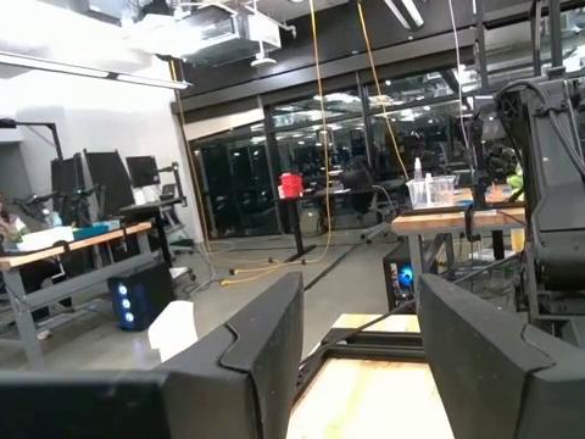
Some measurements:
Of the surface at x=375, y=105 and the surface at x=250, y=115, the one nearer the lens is the surface at x=375, y=105.
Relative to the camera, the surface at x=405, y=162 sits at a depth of 15 feet.
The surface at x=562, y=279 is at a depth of 1 foot.
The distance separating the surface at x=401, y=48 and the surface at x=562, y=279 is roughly 15 feet.
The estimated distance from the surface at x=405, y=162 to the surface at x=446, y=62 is 4 feet.
